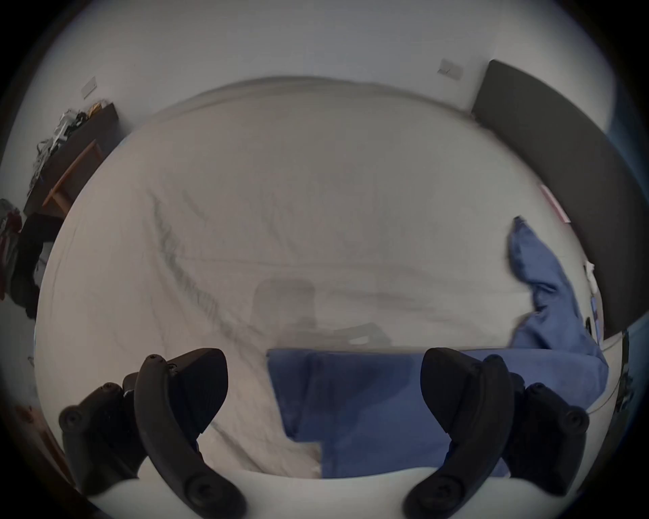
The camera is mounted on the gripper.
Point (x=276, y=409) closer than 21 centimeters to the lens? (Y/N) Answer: Y
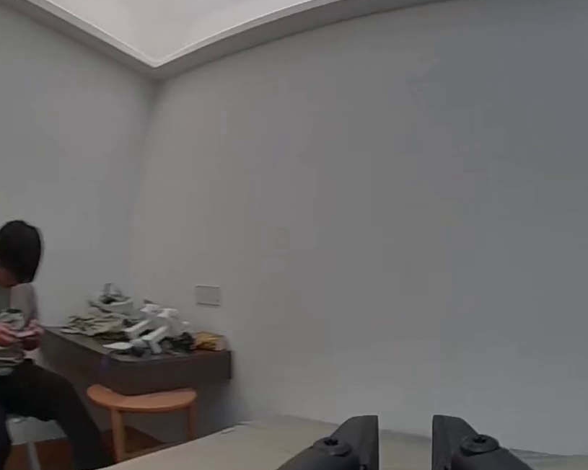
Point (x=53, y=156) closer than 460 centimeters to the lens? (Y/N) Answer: Y
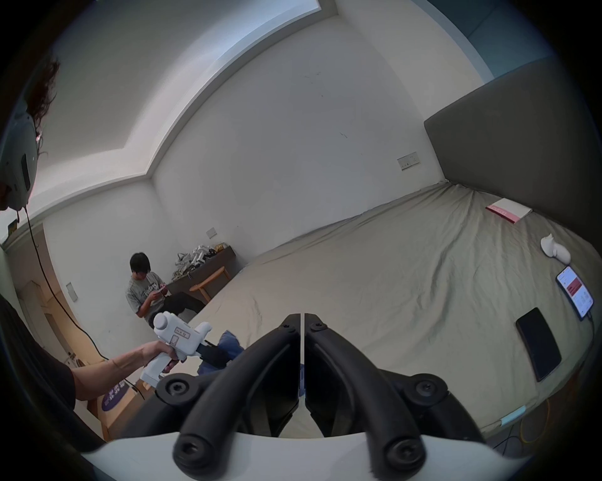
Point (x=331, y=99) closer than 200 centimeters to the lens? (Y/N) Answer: Y
